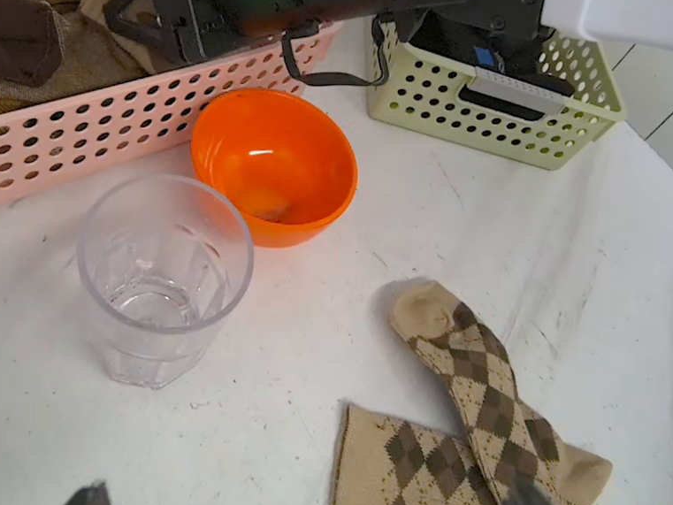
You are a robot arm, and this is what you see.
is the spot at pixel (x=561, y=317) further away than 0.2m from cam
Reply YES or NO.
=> YES
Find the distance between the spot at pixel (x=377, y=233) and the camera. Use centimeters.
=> 45
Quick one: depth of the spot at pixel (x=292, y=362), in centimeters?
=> 38
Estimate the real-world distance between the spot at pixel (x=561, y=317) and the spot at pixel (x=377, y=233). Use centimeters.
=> 15
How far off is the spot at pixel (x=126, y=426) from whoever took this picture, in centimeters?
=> 32
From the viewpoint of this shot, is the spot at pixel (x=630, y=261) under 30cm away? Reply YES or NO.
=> NO
